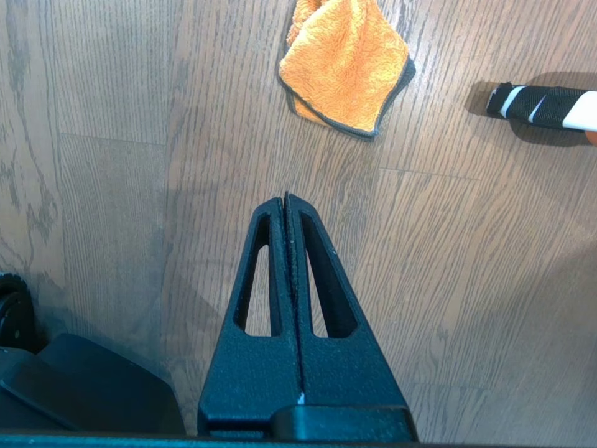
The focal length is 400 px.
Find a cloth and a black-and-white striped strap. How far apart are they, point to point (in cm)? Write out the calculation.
Cloth: at (345, 64), depth ≈ 39.3 cm
Black-and-white striped strap: at (533, 104), depth ≈ 36.5 cm
Offset in the image plane ≈ 17.3 cm
Depth offset = 39.3 − 36.5 = 2.8 cm
Straight-line distance = √(offset in the image plane² + depth offset²) = √(17.3² + 2.8²) = 17.5 cm
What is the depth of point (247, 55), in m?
0.428
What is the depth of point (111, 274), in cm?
52.7
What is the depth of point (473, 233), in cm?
49.3
